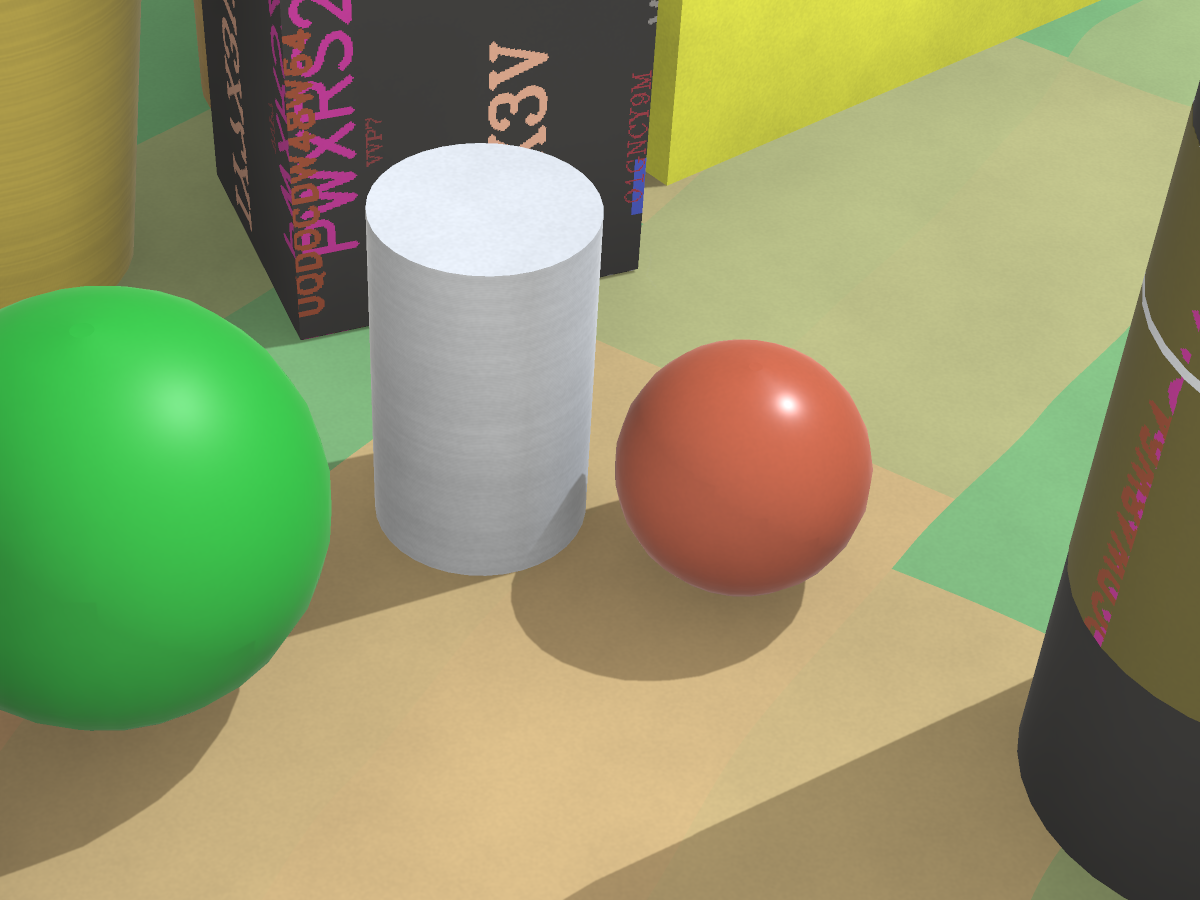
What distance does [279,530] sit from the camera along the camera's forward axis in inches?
11.14

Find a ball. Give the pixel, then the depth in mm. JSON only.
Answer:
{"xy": [743, 467], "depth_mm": 311}

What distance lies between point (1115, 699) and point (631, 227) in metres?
0.161

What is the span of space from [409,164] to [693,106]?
120mm

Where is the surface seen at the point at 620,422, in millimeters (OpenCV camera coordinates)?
(4, -5, 374)

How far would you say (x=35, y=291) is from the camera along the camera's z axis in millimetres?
379

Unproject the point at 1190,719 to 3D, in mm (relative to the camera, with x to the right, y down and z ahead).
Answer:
(80, 36, 270)

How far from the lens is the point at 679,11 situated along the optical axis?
40.9 cm

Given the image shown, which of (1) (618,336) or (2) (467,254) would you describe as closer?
(2) (467,254)

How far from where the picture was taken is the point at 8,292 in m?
0.376

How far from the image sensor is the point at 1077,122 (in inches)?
18.29

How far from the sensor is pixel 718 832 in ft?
0.988

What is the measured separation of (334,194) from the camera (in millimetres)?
368

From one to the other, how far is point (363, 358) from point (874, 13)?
151 mm

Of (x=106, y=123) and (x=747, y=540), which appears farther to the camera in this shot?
(x=106, y=123)

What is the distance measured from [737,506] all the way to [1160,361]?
0.264 ft

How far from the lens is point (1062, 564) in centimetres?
35.0

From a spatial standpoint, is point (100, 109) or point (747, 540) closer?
point (747, 540)
